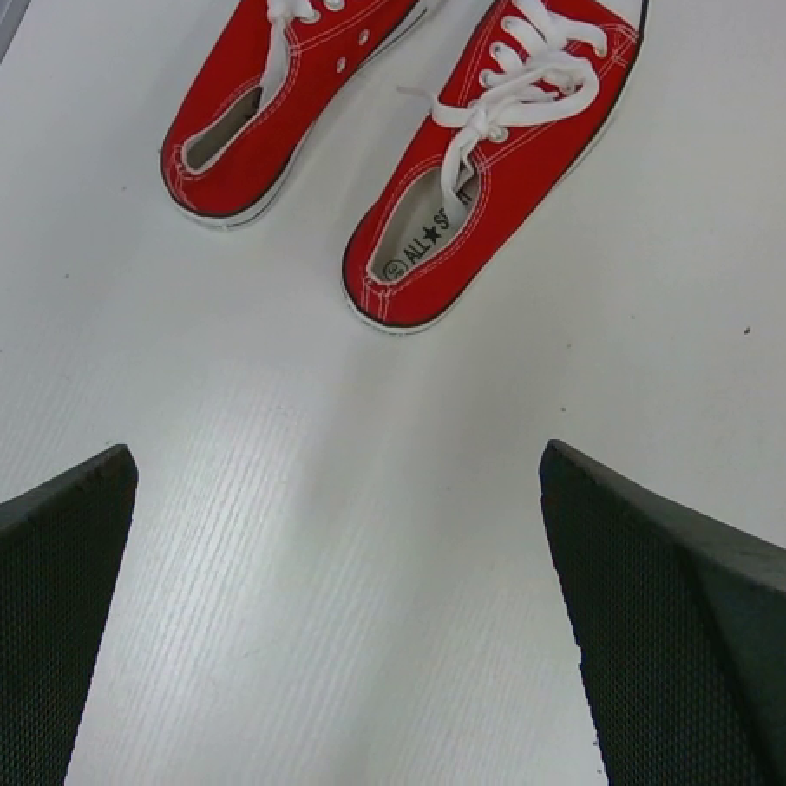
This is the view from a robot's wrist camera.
Q: distance from fingertips to the shoe located at (316, 14) (centimeters)?
A: 25.6
Q: Could you work out how far sideways the hand needs to shift to line up with the red canvas sneaker located at (528, 99) (centimeters)? Use signs: + is right.
A: +9.4
Q: How much farther forward along the gripper's axis is the red canvas sneaker located at (528, 99) than the fingertips (centimeters)?
A: 23.0
